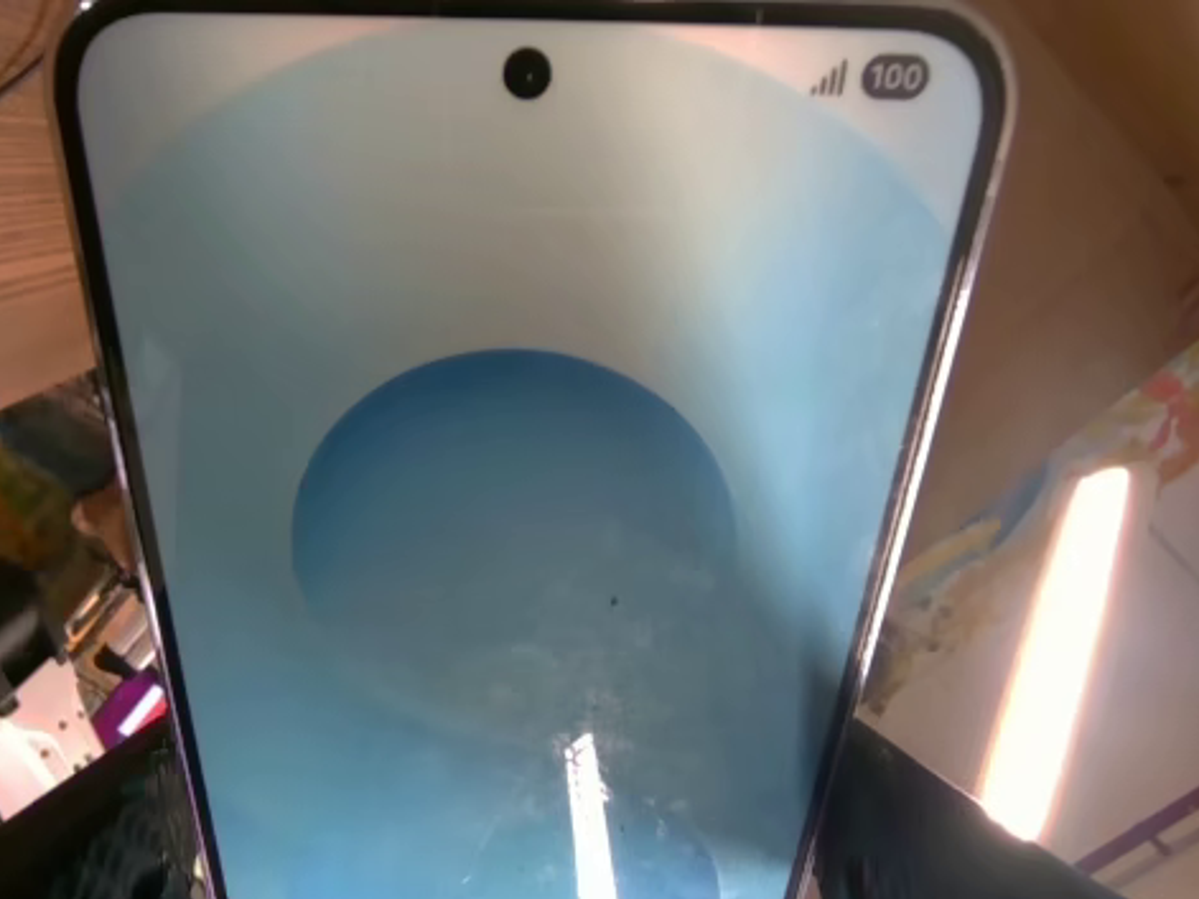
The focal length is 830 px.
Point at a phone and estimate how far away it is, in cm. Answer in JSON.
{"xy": [530, 253], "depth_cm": 6.8}
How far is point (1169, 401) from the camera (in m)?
2.222
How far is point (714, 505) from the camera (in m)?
0.075
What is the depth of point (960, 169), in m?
0.063
